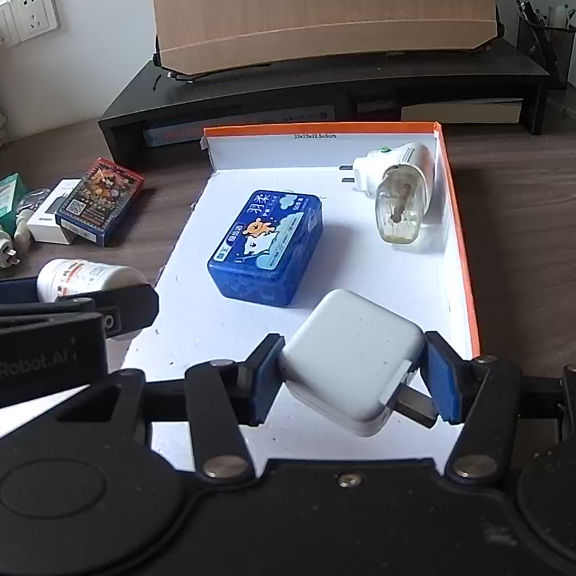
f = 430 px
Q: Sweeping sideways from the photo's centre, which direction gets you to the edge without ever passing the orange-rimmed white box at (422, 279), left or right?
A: left
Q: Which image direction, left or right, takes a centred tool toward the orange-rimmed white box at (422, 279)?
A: right
